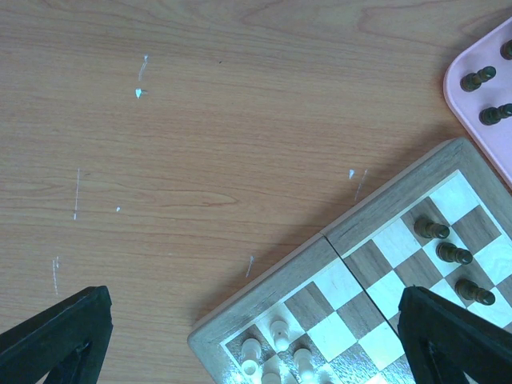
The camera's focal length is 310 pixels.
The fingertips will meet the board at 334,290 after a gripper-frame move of 0.06 meters to the right, 0.11 meters down and 0.13 meters forward.
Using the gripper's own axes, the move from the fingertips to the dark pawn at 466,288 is 0.17 meters to the right, 0.10 meters down and 0.12 meters forward.
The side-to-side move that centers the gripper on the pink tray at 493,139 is 0.21 meters to the right.
